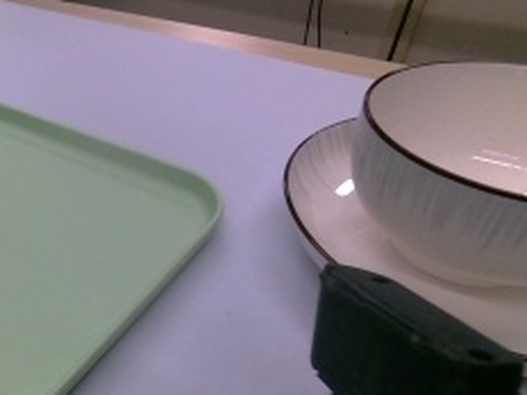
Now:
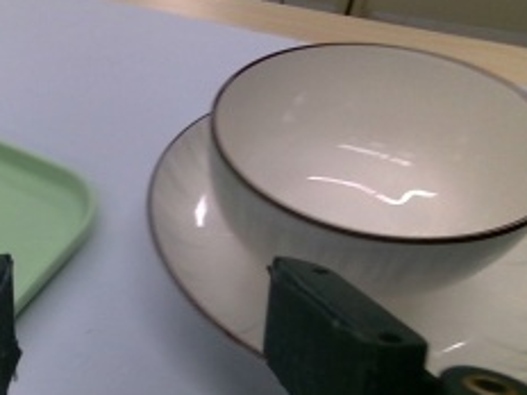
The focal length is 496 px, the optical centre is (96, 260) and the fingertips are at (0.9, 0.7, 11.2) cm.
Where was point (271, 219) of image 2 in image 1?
[446, 194]
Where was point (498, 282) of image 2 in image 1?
out of view
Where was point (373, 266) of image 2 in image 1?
out of view
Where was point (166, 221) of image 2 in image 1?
[303, 216]
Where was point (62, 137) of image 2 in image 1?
[175, 150]
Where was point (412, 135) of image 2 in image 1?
out of view
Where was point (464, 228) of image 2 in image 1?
out of view
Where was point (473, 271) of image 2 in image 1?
out of view
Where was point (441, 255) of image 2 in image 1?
out of view
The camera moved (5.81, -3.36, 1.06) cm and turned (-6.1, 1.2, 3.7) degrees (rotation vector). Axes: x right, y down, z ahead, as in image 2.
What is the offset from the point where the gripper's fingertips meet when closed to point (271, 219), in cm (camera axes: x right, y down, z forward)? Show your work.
Match in image 1: (446, 194)
Lens distortion: small
With the camera's turn undone = (446, 194) rotated by (6.1, -1.2, -3.7) degrees = (432, 118)
Parallax in x = 432 - 271 = 161 px
Pixels from centre = 432 - 96 = 336 px
Depth = (focal length * move right - pixels from centre * move ahead) / parallax = (496 * 5.81 - 336 * 1.06) / 161 = (2881.76 - 356.16) / 161 = 2525.6 / 161 = 15.7 cm
Right of the camera = (x - centre x) * depth / focal length = (271 - 96) * 15.7 / 496 = 5.5 cm
Down from the camera = (y - centre y) * depth / focal length = (219 - 260) * 15.7 / 496 = -1.3 cm
From the fingertips = (right, down, depth) - fingertips = (5.5, -1.3, 15.7) - (0.9, 0.7, 11.2) = (4.6, -2.0, 4.5) cm
If I closed now, would that point be between the fingertips? no
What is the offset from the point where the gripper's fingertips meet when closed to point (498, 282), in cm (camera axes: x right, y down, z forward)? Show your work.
Match in image 1: out of view, so can't triangulate
Estimated depth ~ 19.8 cm
Right of the camera ~ 16.2 cm
Down from the camera ~ 0.9 cm
From the fingertips = (right, down, depth) - fingertips = (16.2, 0.9, 19.8) - (0.9, 0.7, 11.2) = (15.3, 0.2, 8.6) cm
If I closed now, would that point be between the fingertips? no
